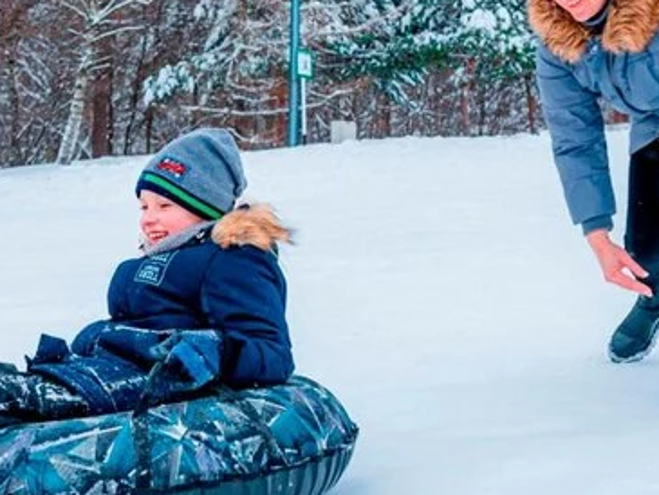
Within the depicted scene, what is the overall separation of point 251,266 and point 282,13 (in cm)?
1905

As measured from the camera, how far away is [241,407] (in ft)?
7.98

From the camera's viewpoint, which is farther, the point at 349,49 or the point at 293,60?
the point at 349,49

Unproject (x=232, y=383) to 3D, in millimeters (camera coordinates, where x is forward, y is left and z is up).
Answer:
(2591, 207, -289)

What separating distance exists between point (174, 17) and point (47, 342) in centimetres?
2190

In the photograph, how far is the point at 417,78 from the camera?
23.5m

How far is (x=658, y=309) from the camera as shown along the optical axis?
3805 millimetres

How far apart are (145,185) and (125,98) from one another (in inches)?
965

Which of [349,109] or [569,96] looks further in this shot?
[349,109]

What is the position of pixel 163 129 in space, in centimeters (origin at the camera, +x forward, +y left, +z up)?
(2824, 387, 276)

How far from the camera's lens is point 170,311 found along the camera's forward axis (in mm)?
2688

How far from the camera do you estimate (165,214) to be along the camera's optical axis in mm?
2841

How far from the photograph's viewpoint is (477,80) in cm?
2611

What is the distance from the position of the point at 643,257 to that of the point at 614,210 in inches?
10.3

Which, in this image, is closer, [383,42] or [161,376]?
[161,376]

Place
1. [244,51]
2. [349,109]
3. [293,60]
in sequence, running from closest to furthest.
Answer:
[293,60] → [244,51] → [349,109]

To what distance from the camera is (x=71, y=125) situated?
62.7ft

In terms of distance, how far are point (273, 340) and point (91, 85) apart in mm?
21444

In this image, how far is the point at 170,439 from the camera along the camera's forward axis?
230 cm

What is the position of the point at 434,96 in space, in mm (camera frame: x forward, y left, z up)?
(32344, -2755, 3981)

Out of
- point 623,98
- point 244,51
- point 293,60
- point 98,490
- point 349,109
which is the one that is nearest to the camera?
point 98,490

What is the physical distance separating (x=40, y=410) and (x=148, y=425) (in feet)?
0.88

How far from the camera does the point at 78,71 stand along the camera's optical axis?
1934 centimetres
